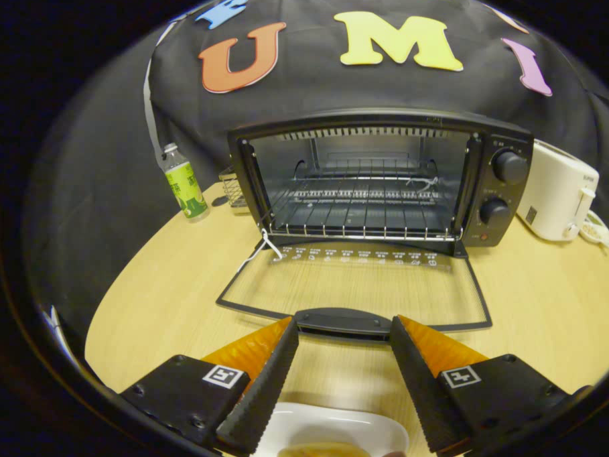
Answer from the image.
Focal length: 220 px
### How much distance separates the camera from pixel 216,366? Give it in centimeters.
7 centimeters.

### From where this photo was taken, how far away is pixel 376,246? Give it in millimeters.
271 millimeters.

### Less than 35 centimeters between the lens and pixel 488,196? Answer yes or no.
Yes.

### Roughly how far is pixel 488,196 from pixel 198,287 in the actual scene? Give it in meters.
0.38 meters.

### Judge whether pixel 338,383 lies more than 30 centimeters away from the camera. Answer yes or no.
No.

